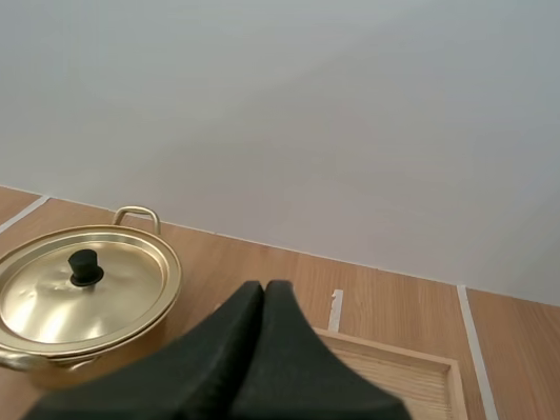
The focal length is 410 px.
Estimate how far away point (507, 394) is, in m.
0.41
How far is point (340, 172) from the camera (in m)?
0.51
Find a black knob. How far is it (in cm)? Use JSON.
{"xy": [86, 273], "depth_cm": 36.0}
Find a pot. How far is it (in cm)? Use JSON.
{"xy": [73, 305], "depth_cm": 34.4}
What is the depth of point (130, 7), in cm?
45.1
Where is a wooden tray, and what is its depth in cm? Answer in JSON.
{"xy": [423, 379], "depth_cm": 40.6}
